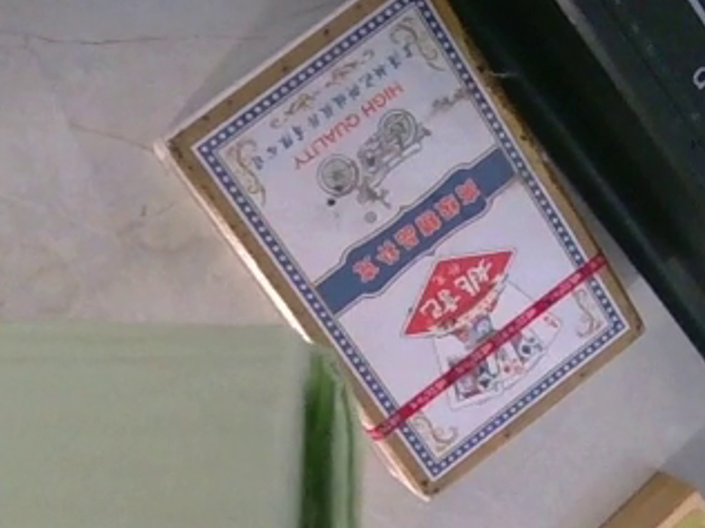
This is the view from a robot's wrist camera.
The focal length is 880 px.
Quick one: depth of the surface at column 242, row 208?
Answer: 16.3 cm
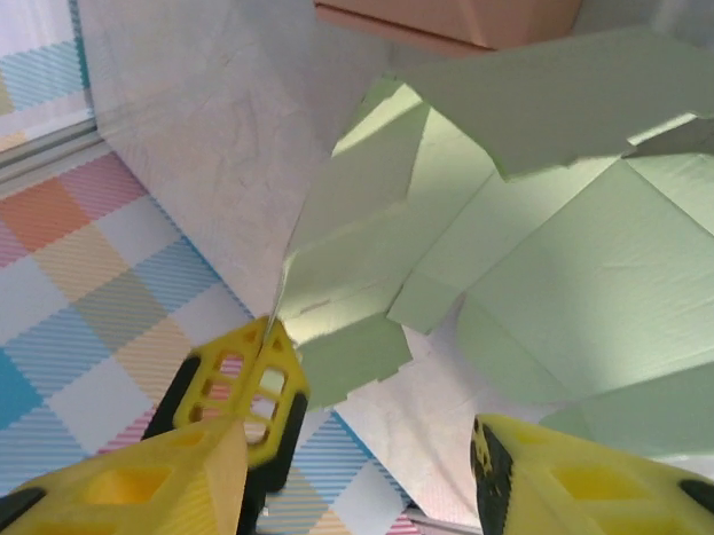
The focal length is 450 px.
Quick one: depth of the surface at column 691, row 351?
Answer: 22.3 cm
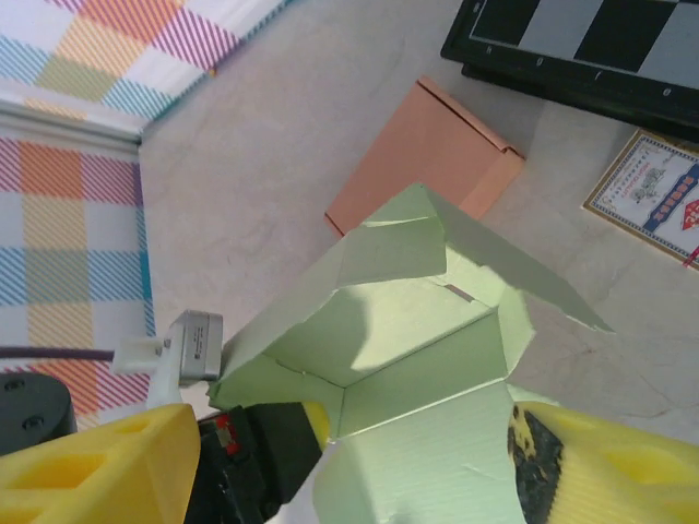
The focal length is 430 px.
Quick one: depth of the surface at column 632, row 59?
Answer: 25.5 cm
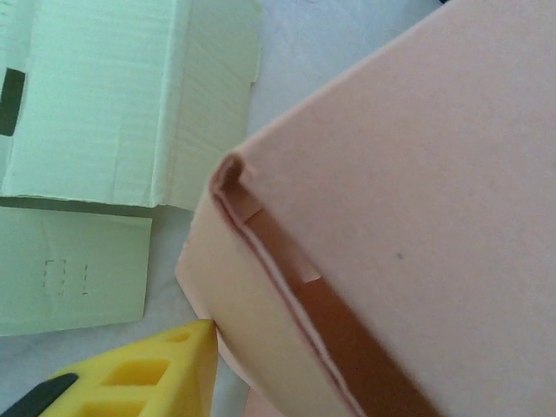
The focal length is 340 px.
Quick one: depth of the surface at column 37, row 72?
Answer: 9.9 cm
